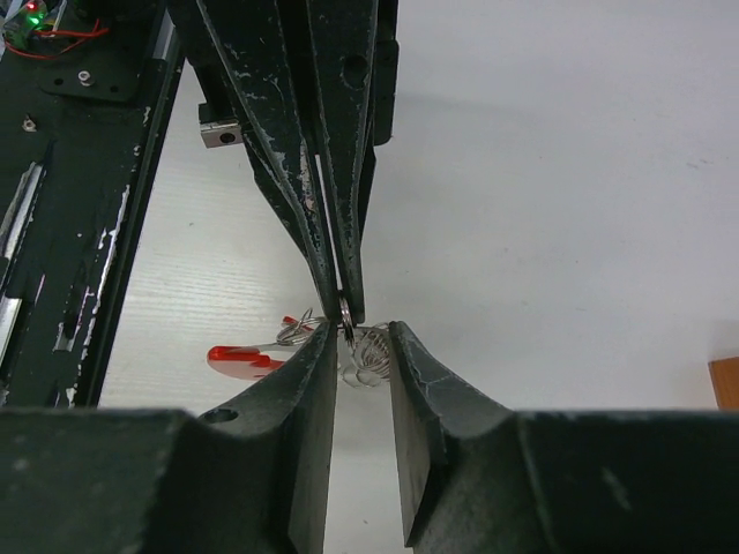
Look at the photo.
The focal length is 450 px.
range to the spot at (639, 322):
13.3 inches
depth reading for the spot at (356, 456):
11.2 inches
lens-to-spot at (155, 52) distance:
14.2 inches
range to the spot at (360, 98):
5.1 inches
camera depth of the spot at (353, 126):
5.2 inches
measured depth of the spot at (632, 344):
13.1 inches
